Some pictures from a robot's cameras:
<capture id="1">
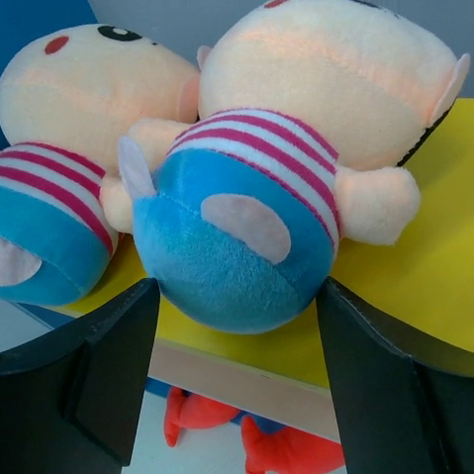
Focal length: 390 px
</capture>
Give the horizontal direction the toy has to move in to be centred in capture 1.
right
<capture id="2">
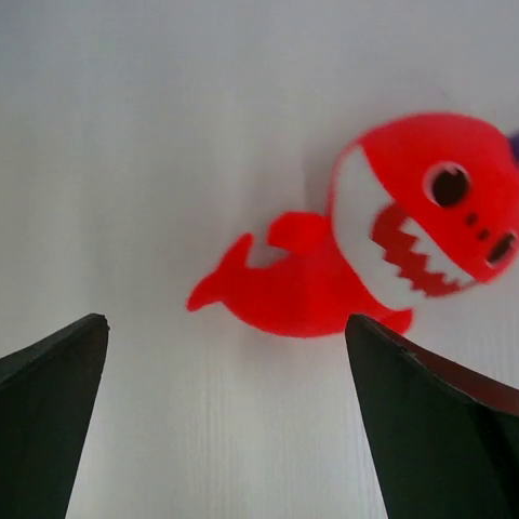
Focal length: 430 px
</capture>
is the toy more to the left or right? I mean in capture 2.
right
